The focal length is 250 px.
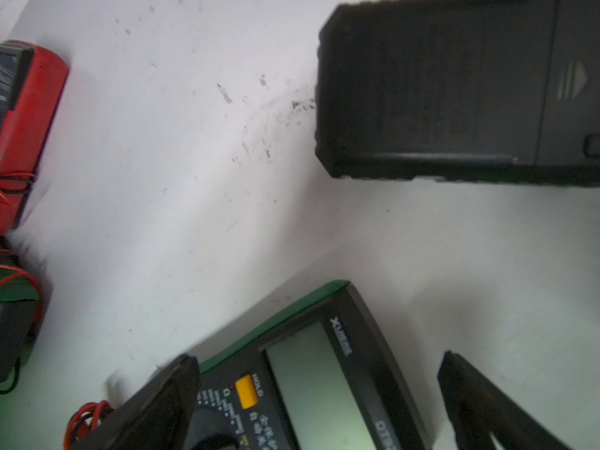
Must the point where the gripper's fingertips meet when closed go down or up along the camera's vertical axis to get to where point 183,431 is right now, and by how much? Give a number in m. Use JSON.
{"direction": "down", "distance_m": 0.018}

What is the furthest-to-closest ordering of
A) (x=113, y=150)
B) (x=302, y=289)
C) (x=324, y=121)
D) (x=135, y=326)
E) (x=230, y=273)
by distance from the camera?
(x=113, y=150), (x=135, y=326), (x=230, y=273), (x=302, y=289), (x=324, y=121)

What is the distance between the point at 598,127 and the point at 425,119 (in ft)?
0.180

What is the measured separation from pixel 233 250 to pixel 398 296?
0.107m

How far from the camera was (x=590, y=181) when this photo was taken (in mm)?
83

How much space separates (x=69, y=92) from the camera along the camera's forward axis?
0.283m

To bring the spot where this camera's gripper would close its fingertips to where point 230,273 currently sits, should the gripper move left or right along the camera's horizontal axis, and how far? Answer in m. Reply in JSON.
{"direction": "left", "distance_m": 0.052}

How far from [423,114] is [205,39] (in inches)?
7.62

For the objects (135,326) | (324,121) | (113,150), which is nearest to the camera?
(324,121)

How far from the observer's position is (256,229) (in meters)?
0.167

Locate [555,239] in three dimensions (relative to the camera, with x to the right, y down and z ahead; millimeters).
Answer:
(111, 6, 102)

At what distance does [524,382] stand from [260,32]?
9.58 inches

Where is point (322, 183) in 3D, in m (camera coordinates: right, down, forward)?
(0.014, -0.023, 0.150)

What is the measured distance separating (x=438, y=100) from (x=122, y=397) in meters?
0.272

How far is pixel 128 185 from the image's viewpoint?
225 millimetres

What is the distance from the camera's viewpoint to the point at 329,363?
11.3 cm

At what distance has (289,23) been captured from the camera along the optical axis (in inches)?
6.81

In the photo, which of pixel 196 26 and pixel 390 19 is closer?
pixel 390 19

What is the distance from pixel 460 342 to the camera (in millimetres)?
113

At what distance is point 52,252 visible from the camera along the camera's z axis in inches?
10.32

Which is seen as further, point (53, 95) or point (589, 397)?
point (53, 95)

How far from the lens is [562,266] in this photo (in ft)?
0.329

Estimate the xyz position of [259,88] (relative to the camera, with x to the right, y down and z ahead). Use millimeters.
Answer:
(-28, -89, 178)

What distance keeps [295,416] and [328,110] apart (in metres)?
0.128

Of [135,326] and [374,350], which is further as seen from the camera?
[135,326]

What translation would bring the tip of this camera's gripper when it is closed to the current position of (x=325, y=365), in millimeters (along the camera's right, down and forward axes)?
(5, 9, 18)

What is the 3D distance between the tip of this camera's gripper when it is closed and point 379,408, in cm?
3.3
